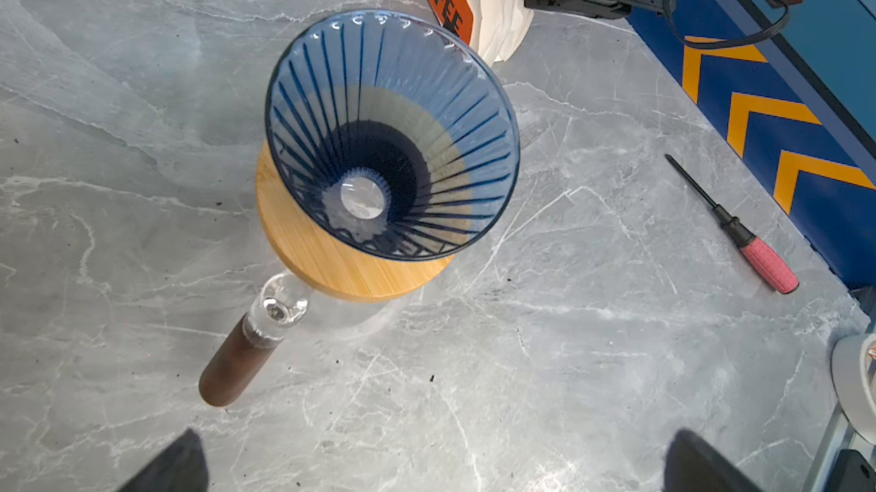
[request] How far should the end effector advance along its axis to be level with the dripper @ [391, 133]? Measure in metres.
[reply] 0.151 metres
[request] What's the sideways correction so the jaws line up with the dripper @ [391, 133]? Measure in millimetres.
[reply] 20 millimetres to the left
